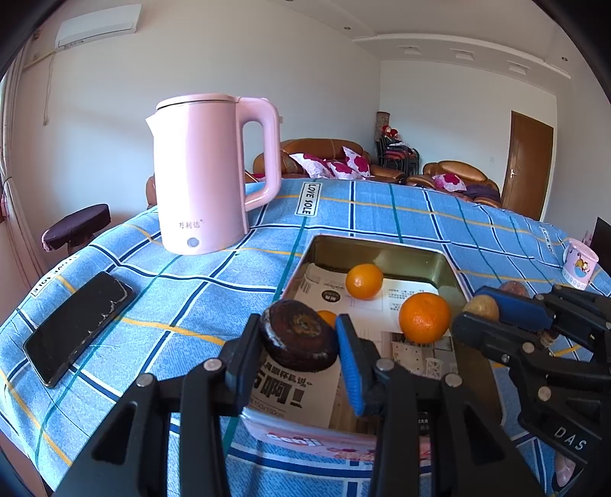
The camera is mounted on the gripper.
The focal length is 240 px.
Hey, which is nearer the camera, the dark brown shrivelled fruit at (298, 340) or the spot at pixel (224, 167)? Answer in JSON.

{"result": "dark brown shrivelled fruit at (298, 340)"}

How far off is the brownish-green round fruit at (481, 307) from whoever took this picture? Report lengths in centimetres. Answer in JSON.

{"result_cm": 9.9}

the pink kettle at (206, 172) vs the spot at pixel (194, 374), which is further away
Answer in JSON.

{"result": "pink kettle at (206, 172)"}

Please compare the spot at pixel (454, 259) and the pink metal tin at (386, 252) and say which is nearer to the camera. Answer in JSON.

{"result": "pink metal tin at (386, 252)"}

Estimate the camera's range to the spot at pixel (472, 314). Report lengths in centimetres. Answer in JSON.

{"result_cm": 9.5}

Estimate depth: the spot at pixel (372, 448). Report lengths in centimetres. Answer in JSON.

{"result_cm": 8.0}

